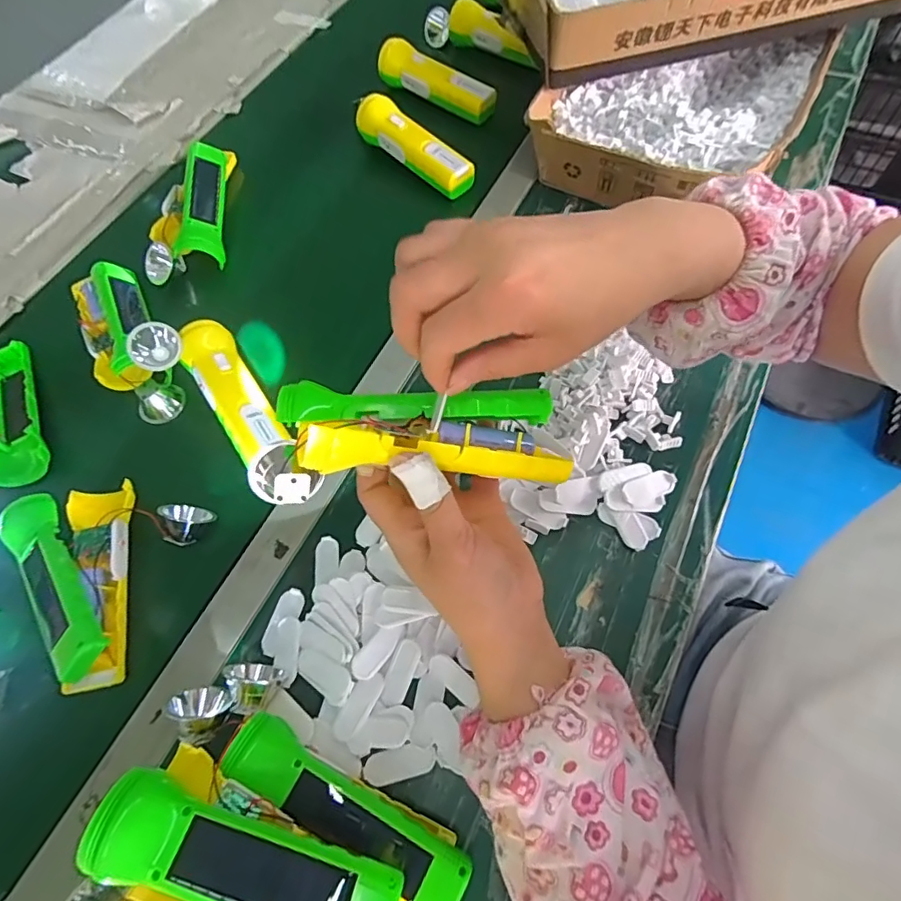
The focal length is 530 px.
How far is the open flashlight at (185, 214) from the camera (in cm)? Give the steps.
Opposite edges: (197, 141), (181, 272)
Real span ~ 15.4 cm
Apparent span = sqrt((197 - 181)**2 + (272 - 141)**2) = 132 px
Distance = focal length * real span / apparent span = 530 * 15.4 / 132 = 61.8 cm
